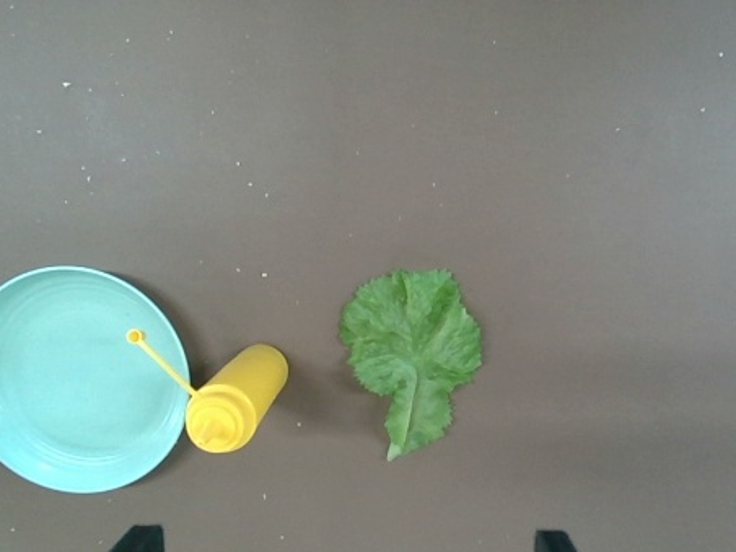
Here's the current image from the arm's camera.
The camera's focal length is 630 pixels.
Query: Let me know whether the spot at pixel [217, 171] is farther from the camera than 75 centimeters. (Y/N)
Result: N
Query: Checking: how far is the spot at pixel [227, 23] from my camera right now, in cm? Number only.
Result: 53.5
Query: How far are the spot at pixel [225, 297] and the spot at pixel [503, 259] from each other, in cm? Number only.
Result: 24.3
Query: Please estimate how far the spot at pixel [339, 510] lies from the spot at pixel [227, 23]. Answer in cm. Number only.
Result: 43.2
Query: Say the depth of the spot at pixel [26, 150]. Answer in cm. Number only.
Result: 55.2
